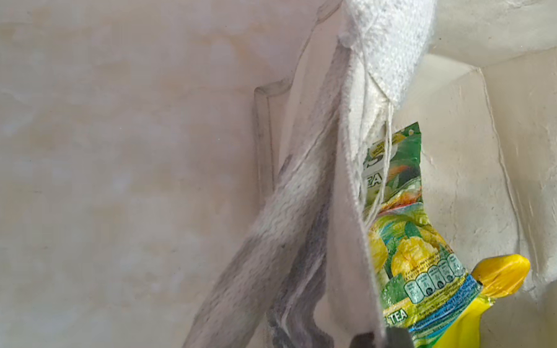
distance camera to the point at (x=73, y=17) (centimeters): 40.1
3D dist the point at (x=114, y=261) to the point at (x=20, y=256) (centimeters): 5.6
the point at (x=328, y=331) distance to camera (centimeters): 10.9
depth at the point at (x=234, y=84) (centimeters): 41.0
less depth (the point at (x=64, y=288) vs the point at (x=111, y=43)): point at (x=64, y=288)
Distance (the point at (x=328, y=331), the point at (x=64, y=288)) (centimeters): 27.5
